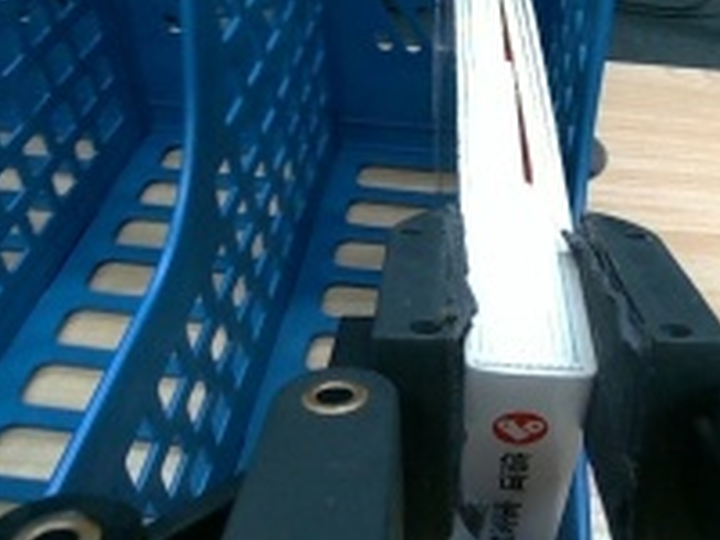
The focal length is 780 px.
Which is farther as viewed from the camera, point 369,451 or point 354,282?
point 354,282

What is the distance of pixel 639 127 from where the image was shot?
35.2cm

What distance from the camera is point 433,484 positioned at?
3.24 inches

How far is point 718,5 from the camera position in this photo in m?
1.782

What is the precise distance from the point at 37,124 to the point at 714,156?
0.271m

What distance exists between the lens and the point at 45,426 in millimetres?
241

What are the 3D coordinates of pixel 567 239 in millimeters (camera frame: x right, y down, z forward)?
(27, -4, 99)

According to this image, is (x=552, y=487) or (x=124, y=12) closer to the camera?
(x=552, y=487)

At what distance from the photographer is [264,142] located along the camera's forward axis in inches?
8.65

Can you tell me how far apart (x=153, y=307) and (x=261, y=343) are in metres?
0.087

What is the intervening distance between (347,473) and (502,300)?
0.035 meters

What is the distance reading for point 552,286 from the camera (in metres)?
0.093

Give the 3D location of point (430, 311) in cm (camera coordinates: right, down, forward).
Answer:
(0.8, 0.4, 8.3)

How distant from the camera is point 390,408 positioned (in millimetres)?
72

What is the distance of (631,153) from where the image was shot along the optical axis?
0.337 metres

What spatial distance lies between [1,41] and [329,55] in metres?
0.108

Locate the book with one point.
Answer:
(509, 181)

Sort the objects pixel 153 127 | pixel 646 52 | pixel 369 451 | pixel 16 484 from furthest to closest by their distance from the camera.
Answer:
pixel 646 52, pixel 153 127, pixel 16 484, pixel 369 451
